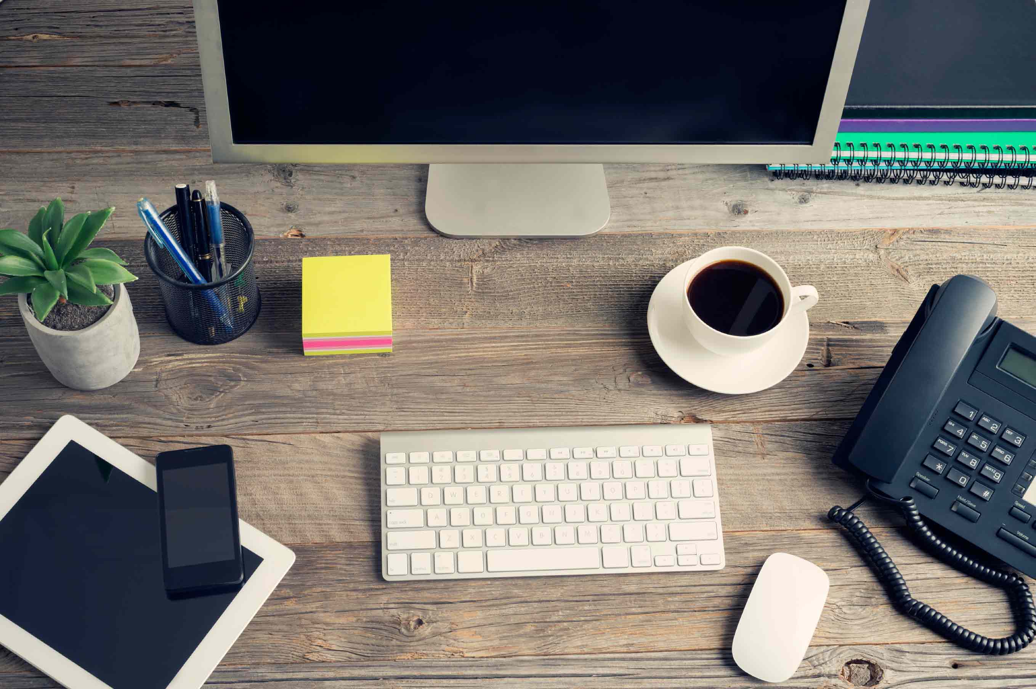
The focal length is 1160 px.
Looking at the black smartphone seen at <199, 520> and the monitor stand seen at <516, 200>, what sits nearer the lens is the black smartphone.
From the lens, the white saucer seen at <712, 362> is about 103.7 centimetres away.
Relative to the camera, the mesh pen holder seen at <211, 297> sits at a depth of 99.0 centimetres.
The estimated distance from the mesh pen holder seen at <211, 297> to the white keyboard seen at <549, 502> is 33.5 centimetres.
